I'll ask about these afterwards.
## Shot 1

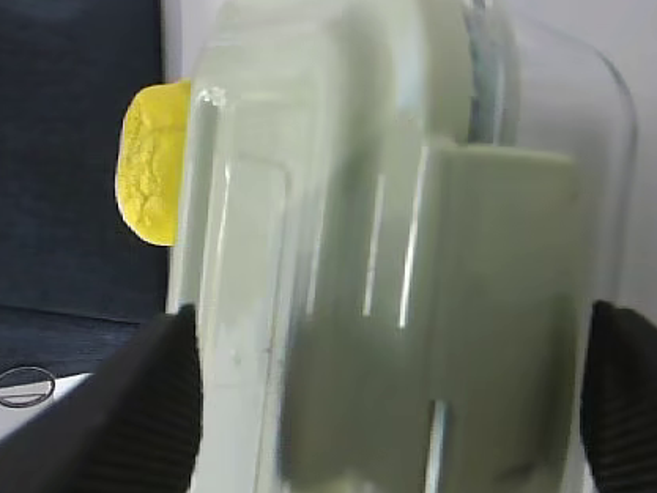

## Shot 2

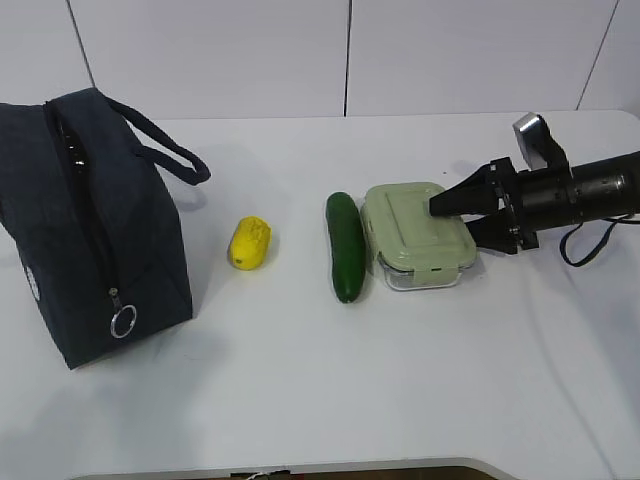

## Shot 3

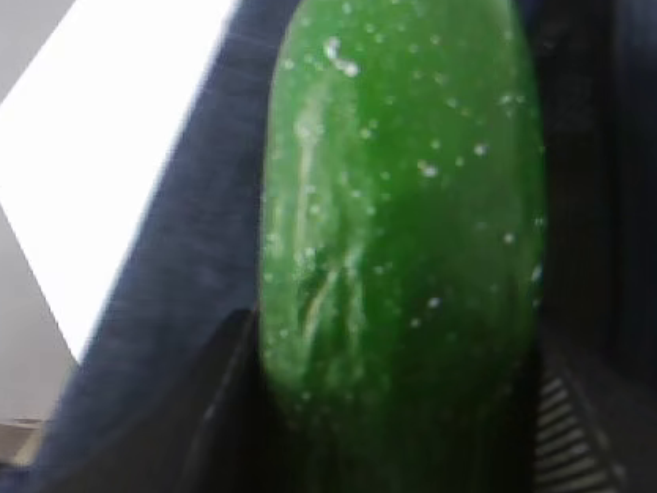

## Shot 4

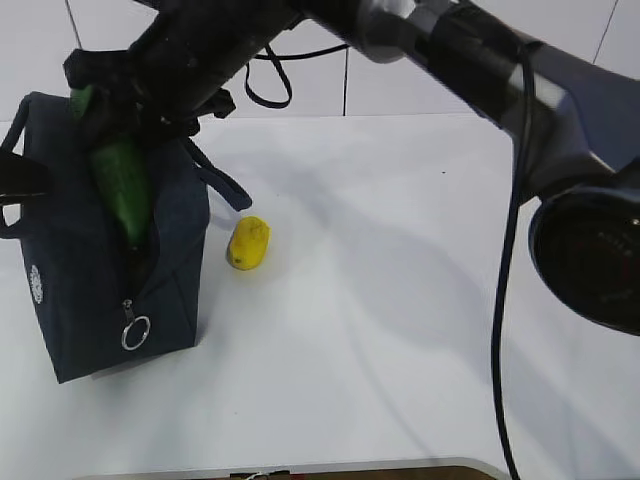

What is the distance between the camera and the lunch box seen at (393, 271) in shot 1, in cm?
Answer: About 10.9 cm from the camera.
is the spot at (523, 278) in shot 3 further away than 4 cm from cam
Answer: Yes
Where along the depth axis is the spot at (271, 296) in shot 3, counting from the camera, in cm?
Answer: It's about 10.0 cm away.
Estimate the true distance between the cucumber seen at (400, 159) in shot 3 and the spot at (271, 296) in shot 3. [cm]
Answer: Straight line: 2.5 cm.
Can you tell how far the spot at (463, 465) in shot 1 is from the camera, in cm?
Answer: It's roughly 11.2 cm from the lens.
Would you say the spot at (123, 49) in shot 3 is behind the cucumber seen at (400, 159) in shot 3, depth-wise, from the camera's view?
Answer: Yes
